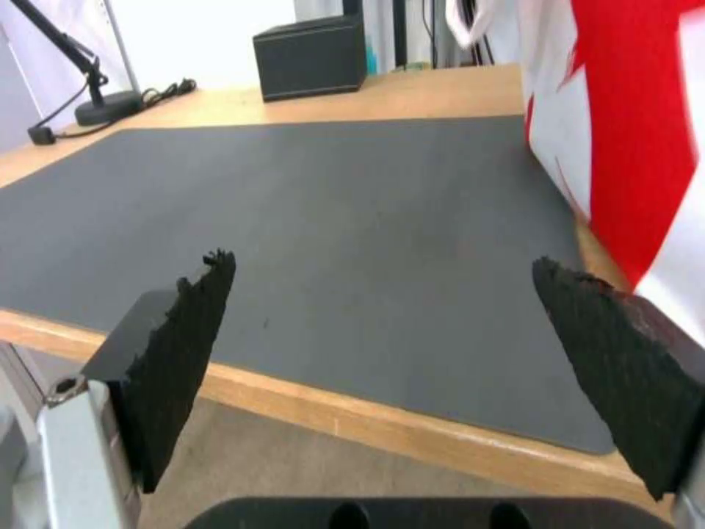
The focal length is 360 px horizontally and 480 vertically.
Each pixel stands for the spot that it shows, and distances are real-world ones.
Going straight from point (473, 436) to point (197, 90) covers 38.8 inches.
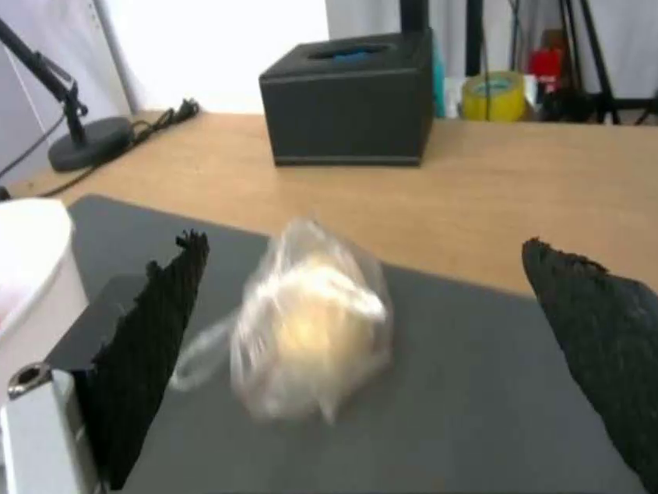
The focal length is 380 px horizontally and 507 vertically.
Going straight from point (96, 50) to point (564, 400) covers 38.1 inches.
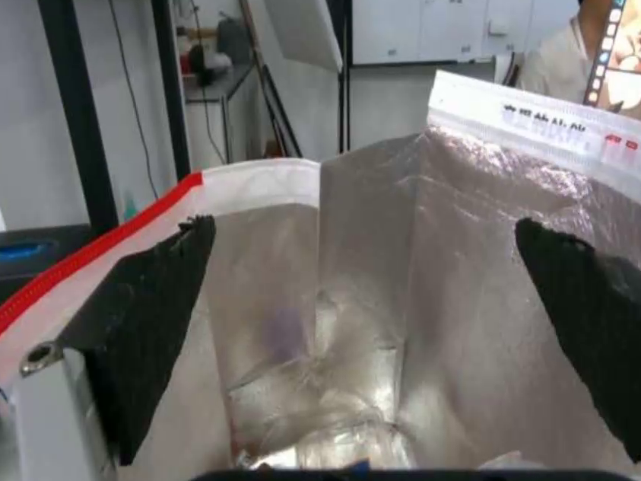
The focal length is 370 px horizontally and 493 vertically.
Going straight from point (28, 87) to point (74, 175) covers 6.5 inches.
